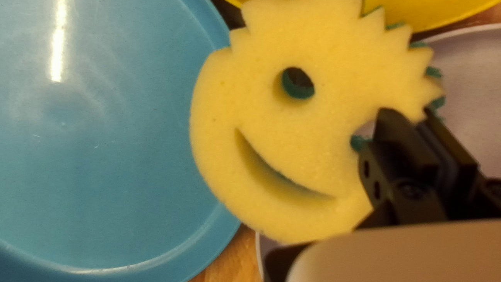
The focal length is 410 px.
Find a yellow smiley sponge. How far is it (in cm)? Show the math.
Pixel: (314, 67)
Endpoints: (238, 217), (362, 14)
Size in pixels = √((362 − 238)² + (217 − 14)²) = 238 px
Real size ≈ 9.2 cm
Depth = focal length × real size ÷ size in pixels = 410 × 9.2 ÷ 238 = 15.8 cm
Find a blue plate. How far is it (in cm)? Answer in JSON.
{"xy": [46, 37], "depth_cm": 23.9}
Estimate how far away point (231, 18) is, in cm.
23.0
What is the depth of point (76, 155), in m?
0.267
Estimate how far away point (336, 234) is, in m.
0.168
